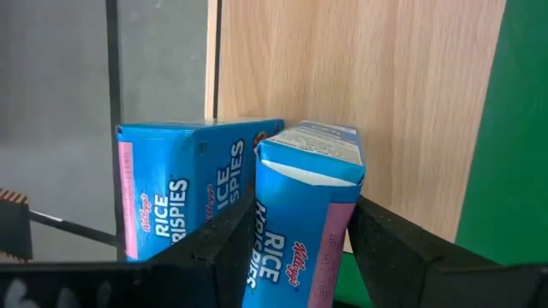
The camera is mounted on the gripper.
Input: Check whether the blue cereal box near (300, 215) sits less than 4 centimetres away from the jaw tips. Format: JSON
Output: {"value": true}
